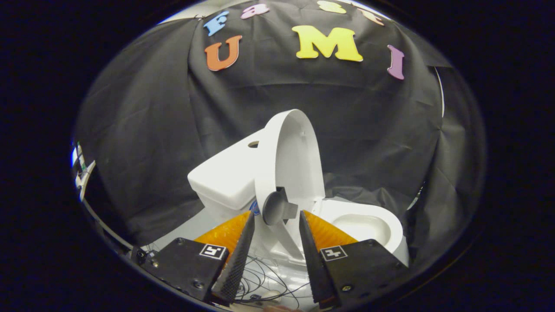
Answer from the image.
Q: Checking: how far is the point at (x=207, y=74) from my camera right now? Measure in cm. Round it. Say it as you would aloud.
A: Seventy-five centimetres
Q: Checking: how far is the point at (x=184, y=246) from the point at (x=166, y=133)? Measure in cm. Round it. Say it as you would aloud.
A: One hundred eighteen centimetres
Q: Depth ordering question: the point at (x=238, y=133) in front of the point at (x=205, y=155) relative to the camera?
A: Yep
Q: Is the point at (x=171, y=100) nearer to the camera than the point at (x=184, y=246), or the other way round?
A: The point at (x=184, y=246)
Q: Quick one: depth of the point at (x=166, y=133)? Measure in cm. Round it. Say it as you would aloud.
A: Eighty-three centimetres
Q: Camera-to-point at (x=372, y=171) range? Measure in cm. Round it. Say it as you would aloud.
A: Eighty centimetres
